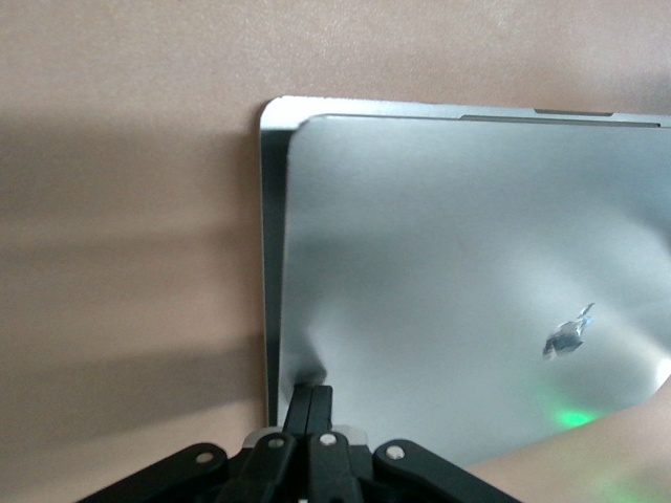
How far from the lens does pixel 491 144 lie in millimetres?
162

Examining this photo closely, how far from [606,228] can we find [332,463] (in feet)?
0.633

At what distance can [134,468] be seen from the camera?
0.174m

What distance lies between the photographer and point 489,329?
0.210 meters

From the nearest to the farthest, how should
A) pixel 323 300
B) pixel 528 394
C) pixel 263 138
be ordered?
pixel 263 138
pixel 323 300
pixel 528 394

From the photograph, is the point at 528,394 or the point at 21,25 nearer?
the point at 21,25

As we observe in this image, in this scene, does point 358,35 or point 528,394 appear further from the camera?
point 528,394

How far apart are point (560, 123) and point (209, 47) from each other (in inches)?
5.86

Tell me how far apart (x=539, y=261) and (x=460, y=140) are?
8.6 centimetres

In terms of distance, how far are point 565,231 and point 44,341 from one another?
0.230 metres

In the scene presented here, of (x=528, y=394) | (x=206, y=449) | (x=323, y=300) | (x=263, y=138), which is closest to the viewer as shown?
(x=206, y=449)

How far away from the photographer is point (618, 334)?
0.265m

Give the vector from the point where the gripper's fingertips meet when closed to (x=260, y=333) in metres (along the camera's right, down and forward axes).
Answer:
(-0.024, -0.029, 0.012)

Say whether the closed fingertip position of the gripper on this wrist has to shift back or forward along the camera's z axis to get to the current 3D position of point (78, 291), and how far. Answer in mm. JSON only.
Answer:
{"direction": "back", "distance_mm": 22}

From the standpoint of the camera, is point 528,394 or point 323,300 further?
point 528,394

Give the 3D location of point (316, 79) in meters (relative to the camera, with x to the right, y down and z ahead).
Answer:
(-0.008, -0.065, 0.149)

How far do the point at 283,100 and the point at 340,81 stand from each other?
0.028 metres

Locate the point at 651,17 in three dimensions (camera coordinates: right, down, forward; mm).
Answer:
(155, -118, 200)

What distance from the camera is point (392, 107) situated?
0.523ft

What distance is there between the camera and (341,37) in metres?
0.147

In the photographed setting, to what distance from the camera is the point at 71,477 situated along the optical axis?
0.165m

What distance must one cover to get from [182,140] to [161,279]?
0.052 metres

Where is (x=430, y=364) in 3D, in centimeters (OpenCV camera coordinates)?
(4.6, 5.4, 20.4)

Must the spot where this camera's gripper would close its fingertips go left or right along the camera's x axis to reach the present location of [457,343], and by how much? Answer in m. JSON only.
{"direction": "right", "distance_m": 0.070}

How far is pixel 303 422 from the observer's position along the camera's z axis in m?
0.131

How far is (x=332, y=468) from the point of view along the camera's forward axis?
0.100 metres

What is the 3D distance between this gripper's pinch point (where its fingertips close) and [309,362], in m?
0.020
